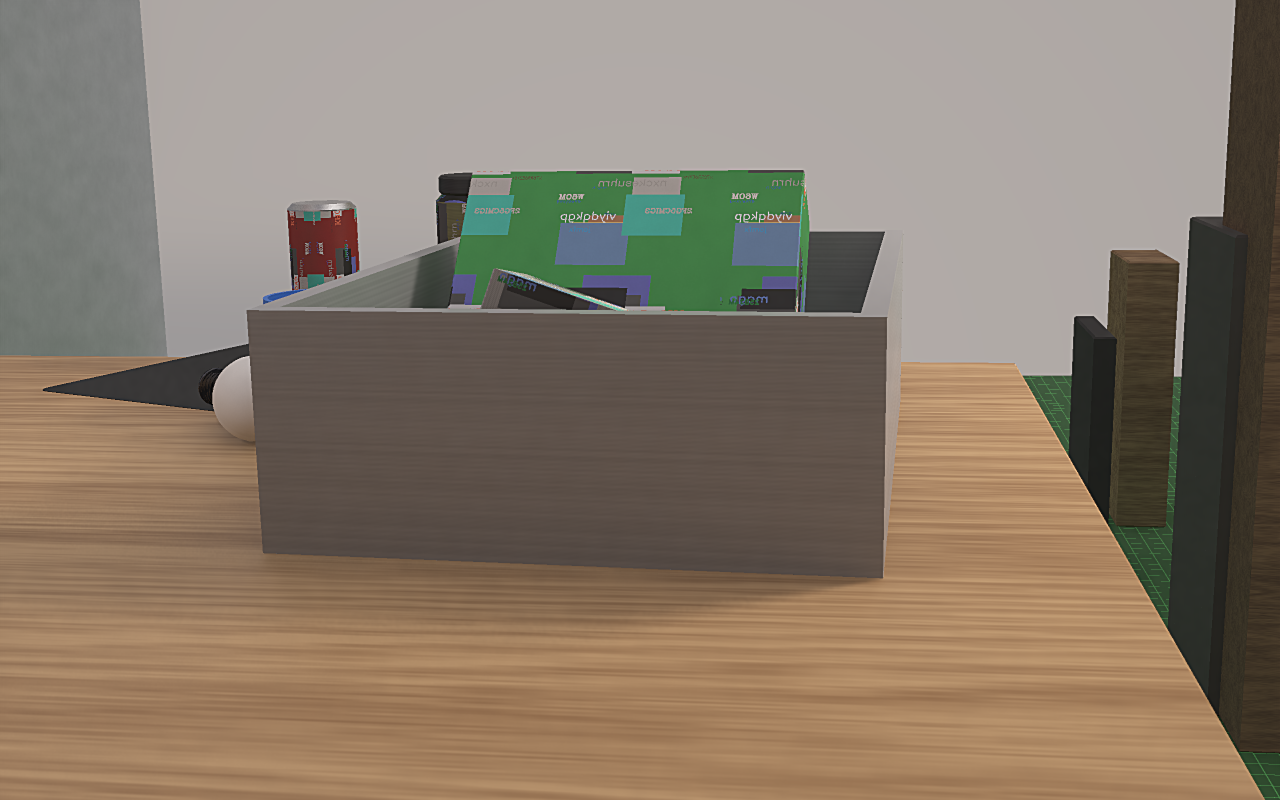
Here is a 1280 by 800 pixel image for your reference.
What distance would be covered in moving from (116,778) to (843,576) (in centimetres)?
33.3

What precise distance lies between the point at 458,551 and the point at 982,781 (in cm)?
31.5

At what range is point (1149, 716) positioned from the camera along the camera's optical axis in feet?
1.819

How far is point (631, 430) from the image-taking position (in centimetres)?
71.8

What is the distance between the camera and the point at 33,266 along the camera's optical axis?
503.4 centimetres

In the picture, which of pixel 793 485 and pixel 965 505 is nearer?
pixel 793 485

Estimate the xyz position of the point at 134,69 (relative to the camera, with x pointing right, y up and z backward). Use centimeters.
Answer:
(-184.1, 120.4, -569.0)

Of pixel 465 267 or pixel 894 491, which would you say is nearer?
pixel 894 491

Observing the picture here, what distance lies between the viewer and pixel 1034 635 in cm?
63.6

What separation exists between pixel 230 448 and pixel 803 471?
0.436 meters

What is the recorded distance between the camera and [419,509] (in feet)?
2.443

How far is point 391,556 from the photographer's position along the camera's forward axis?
75.2cm

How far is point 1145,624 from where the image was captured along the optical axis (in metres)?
0.647

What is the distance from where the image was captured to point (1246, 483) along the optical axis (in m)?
2.415

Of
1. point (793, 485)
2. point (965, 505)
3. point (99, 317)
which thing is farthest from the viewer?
point (99, 317)

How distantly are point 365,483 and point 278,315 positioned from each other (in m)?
0.090

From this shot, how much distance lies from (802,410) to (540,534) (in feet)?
0.452

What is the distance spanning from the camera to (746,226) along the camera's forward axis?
0.920 meters

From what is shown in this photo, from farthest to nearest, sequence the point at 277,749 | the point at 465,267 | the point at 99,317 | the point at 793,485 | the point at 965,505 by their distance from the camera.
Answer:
the point at 99,317 > the point at 465,267 > the point at 965,505 > the point at 793,485 > the point at 277,749

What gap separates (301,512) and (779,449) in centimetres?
23.4

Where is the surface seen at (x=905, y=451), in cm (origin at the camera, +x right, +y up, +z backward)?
(16.2, -3.1, -95.1)

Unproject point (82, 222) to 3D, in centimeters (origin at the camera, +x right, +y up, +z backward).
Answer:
(-190.5, 60.7, -533.7)

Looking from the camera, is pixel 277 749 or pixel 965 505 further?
pixel 965 505
